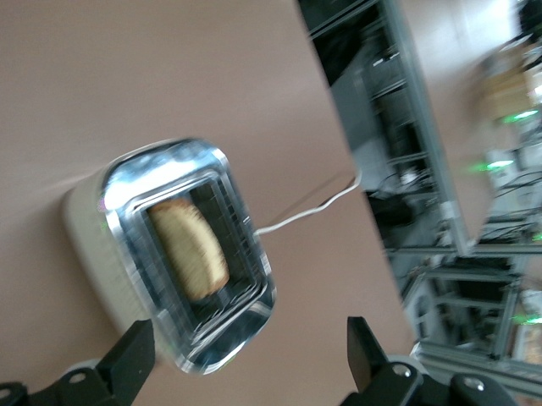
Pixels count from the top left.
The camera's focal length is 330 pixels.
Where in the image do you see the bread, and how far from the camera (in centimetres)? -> [188, 250], 34.0 cm
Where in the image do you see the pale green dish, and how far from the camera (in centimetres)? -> no pale green dish in view
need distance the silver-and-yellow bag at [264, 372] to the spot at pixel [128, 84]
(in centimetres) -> not found
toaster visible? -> yes
